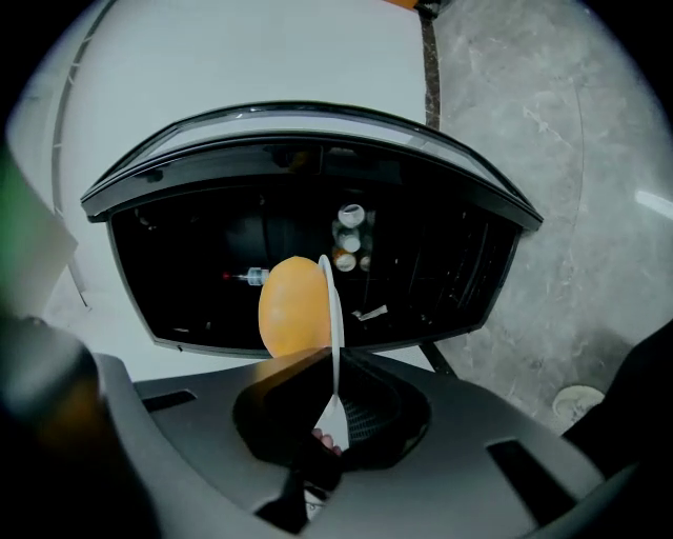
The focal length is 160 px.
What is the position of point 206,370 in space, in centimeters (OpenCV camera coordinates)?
(-53.1, 40.7, 47.3)

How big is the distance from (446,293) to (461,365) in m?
0.389

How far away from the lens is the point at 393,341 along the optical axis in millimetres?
349

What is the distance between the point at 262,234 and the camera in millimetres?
495

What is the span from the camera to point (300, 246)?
0.518m

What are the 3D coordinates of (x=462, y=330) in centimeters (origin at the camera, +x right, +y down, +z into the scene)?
(39.2, 18.9, 40.8)

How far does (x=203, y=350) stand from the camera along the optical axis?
278mm

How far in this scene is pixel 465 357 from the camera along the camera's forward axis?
0.520 meters

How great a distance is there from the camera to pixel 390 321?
16.12 inches

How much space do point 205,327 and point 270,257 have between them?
0.976 ft

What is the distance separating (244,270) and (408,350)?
75.9 centimetres

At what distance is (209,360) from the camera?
510mm

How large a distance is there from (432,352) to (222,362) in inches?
37.43

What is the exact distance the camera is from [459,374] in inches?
21.10

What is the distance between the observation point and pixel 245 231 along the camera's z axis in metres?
0.483

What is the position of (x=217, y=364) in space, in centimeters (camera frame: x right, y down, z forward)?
(-49.6, 39.1, 50.6)
